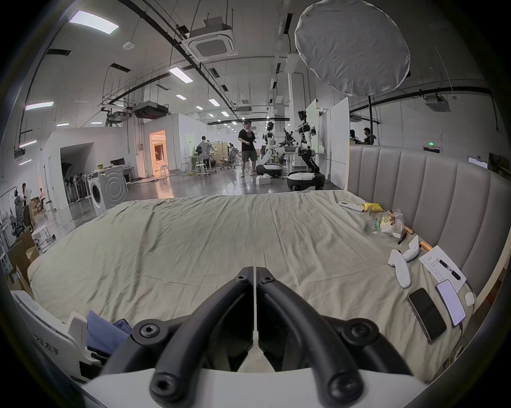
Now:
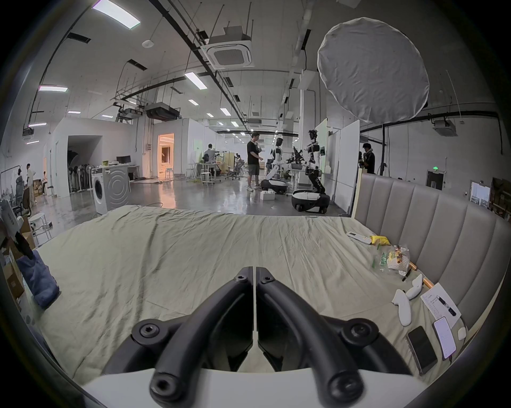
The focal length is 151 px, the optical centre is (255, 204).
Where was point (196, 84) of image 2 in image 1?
[181, 78]
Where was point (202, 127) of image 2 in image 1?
[192, 120]
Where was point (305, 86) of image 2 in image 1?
[292, 70]
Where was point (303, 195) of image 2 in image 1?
[297, 176]
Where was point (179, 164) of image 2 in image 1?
[173, 159]
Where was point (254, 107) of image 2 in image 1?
[243, 95]
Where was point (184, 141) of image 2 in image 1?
[176, 136]
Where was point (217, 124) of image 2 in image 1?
[208, 115]
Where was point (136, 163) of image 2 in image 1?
[131, 164]
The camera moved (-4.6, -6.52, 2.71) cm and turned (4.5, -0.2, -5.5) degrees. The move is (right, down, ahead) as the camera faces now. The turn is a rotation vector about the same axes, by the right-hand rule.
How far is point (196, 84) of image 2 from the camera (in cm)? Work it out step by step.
In image 1: (181, 78)
Lens distortion: too large to triangulate
Depth ≈ 348.6 cm
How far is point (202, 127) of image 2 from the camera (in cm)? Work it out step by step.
In image 1: (192, 120)
Lens distortion: too large to triangulate
Depth ≈ 697.4 cm
